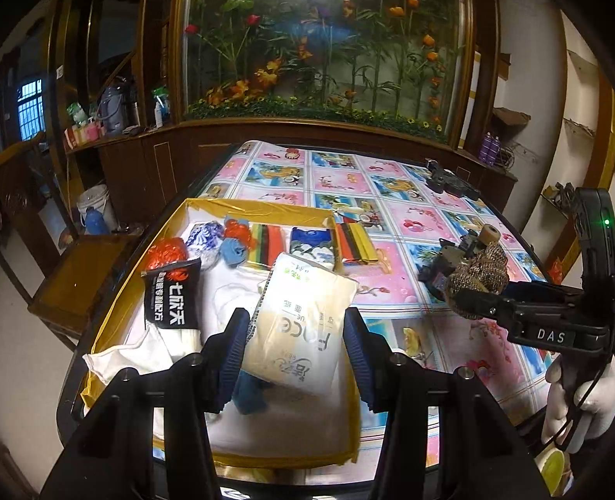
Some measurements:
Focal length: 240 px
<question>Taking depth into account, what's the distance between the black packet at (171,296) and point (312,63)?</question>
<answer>1387 mm.</answer>
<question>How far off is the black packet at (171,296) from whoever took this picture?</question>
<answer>194 mm.</answer>
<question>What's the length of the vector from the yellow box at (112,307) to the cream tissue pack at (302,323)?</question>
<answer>191 mm.</answer>
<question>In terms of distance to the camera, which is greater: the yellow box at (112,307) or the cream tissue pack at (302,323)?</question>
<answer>The yellow box.</answer>
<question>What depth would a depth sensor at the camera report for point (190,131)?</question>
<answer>1173 mm.</answer>
